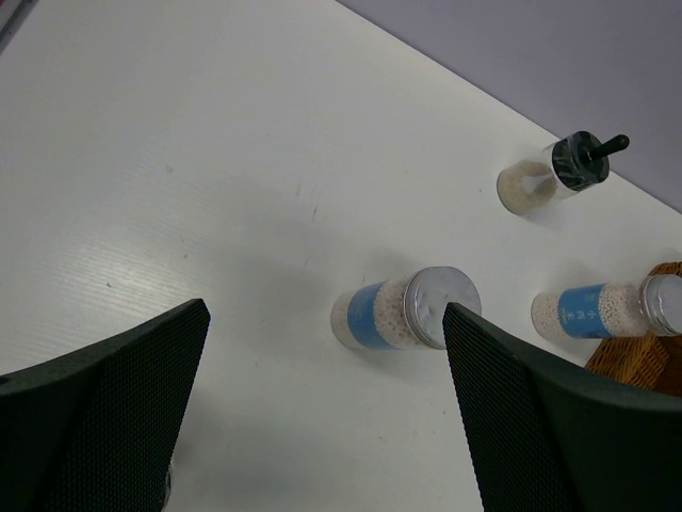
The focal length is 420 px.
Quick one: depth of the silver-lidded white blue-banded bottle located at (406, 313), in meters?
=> 0.281 meters.
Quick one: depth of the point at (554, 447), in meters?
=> 0.073 meters.
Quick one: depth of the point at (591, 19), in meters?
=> 0.443 meters.
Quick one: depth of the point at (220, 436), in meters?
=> 0.346 meters.
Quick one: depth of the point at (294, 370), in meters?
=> 0.380 meters.
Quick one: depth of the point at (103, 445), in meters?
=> 0.086 meters.
